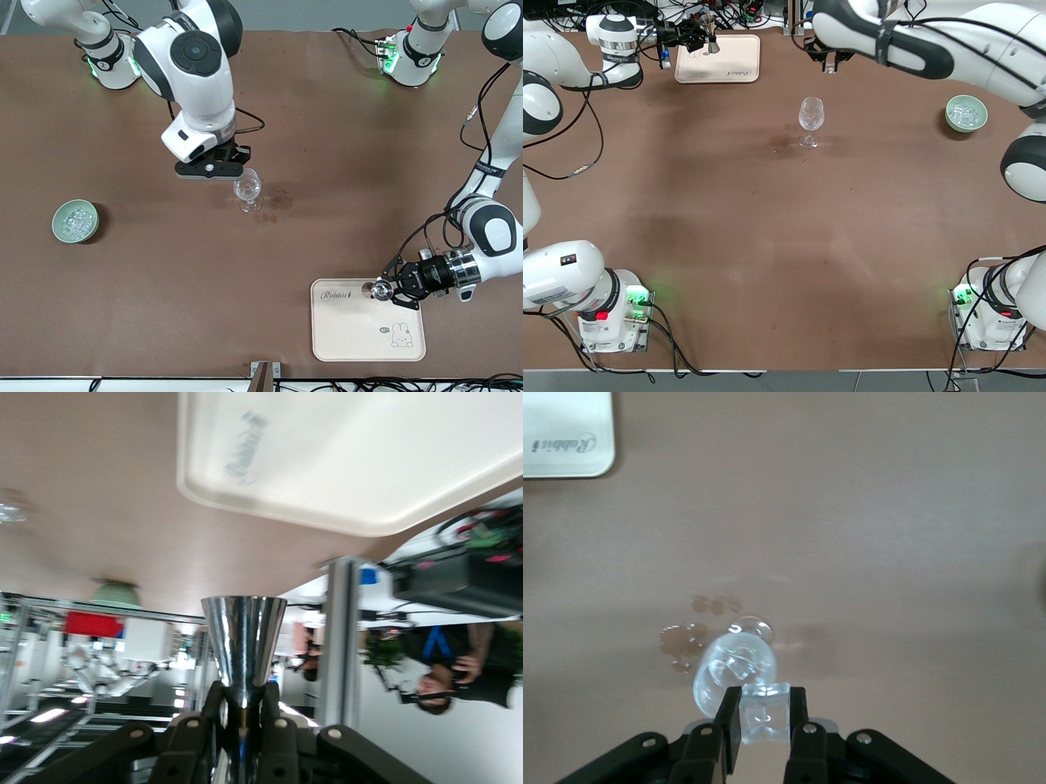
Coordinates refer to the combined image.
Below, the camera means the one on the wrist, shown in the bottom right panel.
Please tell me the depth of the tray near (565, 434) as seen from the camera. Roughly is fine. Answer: About 0.44 m from the camera.
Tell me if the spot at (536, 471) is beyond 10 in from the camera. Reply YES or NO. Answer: YES
